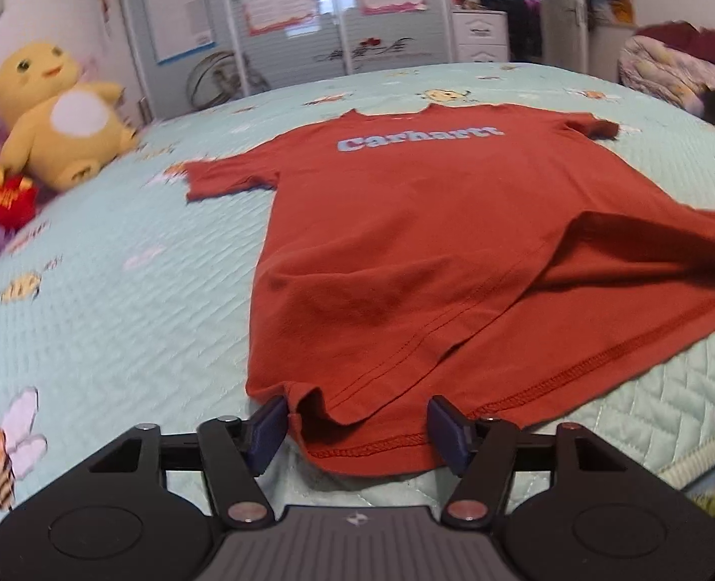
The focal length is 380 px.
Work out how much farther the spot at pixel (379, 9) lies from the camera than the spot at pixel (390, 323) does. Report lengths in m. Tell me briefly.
About 1.674 m further away.
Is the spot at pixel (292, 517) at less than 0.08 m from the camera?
Yep.
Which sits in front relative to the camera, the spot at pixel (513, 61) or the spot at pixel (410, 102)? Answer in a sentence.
Pretty sure it's the spot at pixel (410, 102).
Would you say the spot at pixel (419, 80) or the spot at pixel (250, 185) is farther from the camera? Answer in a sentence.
The more distant is the spot at pixel (419, 80).
